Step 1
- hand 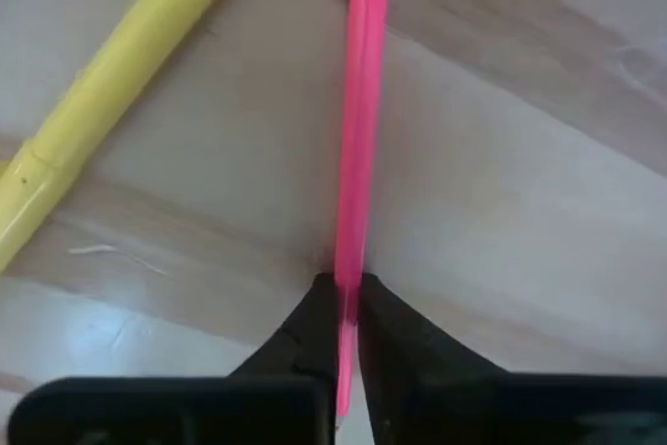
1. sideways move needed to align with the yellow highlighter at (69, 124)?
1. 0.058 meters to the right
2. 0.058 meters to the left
2
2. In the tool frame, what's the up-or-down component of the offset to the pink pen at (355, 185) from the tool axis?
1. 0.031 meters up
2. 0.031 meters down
1
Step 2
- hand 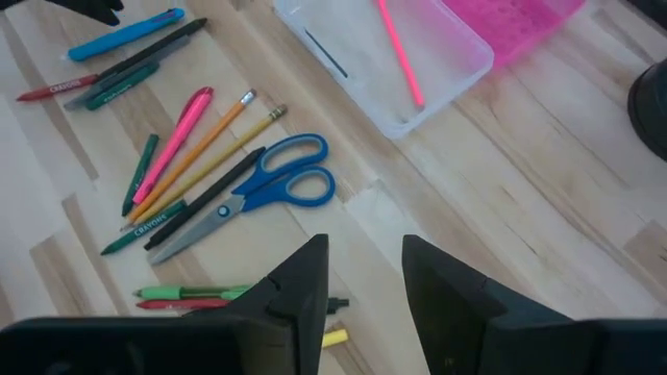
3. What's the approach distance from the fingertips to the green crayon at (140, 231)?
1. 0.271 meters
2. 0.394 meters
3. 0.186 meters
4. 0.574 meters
3
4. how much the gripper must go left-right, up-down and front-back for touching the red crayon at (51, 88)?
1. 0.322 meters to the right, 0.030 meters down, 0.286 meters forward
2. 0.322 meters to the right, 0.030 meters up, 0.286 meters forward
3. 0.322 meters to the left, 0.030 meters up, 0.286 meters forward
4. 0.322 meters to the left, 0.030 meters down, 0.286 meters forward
3
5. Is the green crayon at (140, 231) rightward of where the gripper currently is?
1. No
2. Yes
1
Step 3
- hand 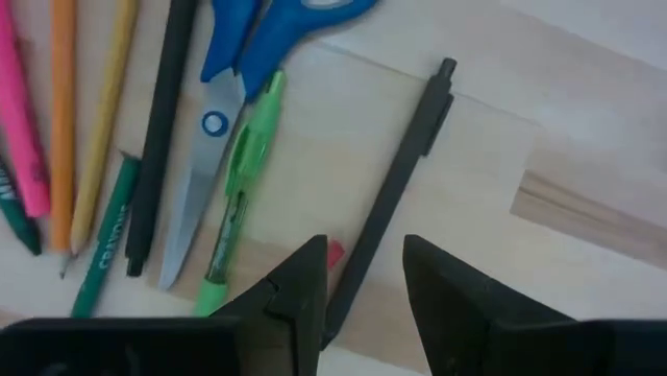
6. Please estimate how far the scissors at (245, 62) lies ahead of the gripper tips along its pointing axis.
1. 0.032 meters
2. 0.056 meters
2
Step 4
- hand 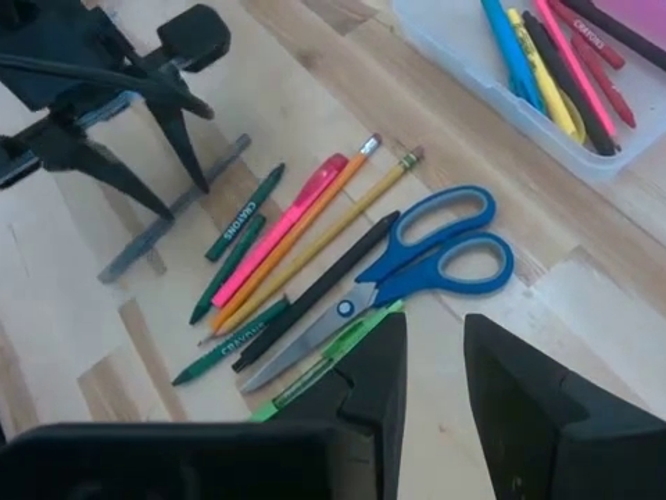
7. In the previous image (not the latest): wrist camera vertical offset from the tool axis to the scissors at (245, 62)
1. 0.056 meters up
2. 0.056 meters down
1
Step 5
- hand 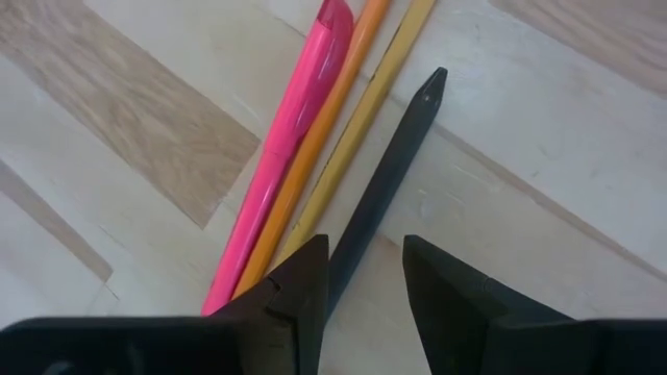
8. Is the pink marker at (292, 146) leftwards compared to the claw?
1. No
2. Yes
2
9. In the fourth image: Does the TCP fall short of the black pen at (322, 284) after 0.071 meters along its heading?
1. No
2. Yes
2
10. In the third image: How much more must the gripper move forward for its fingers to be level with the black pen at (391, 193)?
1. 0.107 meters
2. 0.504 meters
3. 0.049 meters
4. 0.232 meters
3
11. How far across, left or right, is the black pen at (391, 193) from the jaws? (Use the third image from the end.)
0.016 meters to the right
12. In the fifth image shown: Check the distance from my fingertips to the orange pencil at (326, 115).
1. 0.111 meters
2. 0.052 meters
2
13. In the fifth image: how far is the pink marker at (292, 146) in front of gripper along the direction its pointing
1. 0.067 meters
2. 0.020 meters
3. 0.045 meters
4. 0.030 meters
4
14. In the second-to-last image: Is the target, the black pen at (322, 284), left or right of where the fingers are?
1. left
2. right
1
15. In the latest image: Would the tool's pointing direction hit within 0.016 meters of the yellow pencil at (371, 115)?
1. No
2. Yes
1
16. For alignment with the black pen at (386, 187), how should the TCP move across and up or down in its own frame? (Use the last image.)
0.009 meters to the right, 0.013 meters up
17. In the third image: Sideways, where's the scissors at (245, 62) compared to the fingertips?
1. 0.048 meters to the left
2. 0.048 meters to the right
1
